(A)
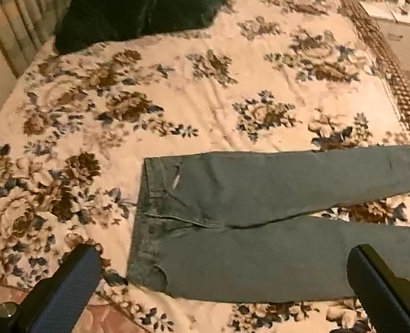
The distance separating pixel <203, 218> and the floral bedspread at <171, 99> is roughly 47.5 centimeters.
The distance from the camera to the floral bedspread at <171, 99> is 104.3 centimeters.
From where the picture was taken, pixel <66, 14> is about 131.5 centimeters away.
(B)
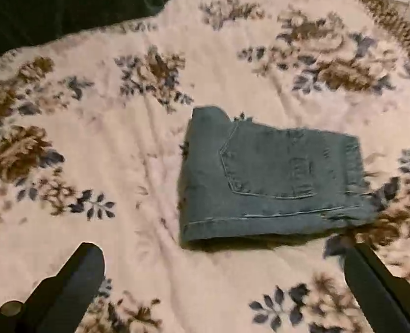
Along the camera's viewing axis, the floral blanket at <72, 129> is 59.6 centimeters out.
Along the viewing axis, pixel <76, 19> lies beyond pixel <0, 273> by 39.8 centimeters.
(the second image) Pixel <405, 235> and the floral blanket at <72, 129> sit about 66.9 centimeters from each other.
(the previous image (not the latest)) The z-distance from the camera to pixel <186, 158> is 88.3 centimeters.
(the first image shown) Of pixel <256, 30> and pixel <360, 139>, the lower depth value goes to pixel <360, 139>.
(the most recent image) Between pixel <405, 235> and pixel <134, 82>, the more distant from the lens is pixel <134, 82>.
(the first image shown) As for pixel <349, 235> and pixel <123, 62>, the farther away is pixel <123, 62>.
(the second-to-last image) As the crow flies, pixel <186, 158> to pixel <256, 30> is 78.0 centimeters.
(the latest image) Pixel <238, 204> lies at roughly 42.2 centimeters from the camera.
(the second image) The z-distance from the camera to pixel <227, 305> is 38.3 centimeters.
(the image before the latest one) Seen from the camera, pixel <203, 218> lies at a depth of 77.2 centimeters.
